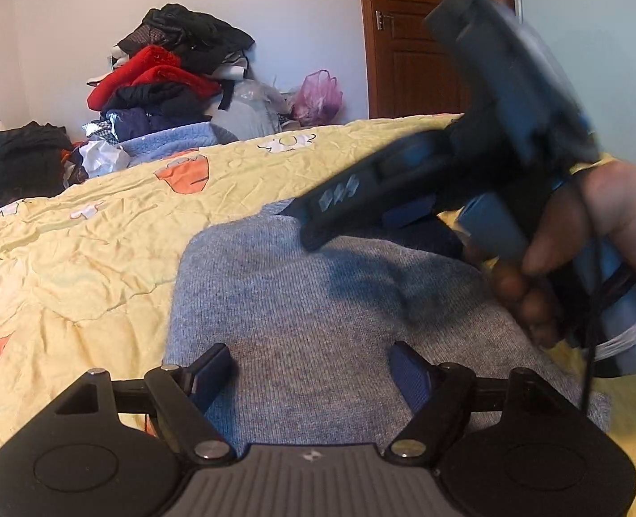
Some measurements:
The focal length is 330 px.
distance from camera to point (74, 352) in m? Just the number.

0.193

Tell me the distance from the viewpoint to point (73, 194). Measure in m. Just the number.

0.495

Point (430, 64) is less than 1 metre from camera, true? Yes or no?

No

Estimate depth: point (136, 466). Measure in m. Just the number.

0.047

